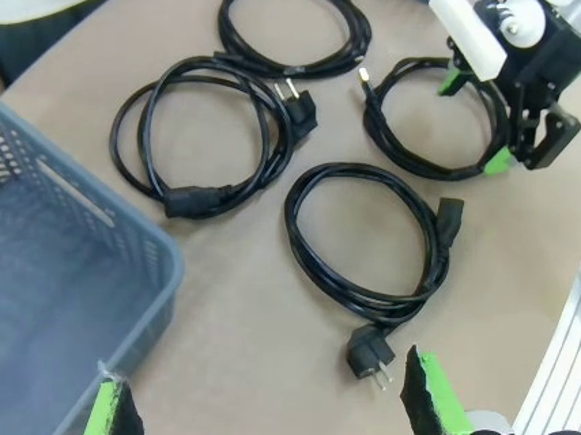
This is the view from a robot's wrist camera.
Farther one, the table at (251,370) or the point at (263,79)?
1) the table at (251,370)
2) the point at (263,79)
2) the point at (263,79)
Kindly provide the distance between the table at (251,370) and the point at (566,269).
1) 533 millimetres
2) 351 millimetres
2) 351 millimetres
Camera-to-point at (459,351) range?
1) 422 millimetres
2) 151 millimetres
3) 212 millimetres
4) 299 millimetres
1) 422 millimetres
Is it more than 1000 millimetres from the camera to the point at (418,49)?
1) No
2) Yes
1) No
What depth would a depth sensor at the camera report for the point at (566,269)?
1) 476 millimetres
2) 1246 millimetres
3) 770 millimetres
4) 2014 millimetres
1) 476 millimetres
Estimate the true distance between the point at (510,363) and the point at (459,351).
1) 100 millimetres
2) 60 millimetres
2) 60 millimetres
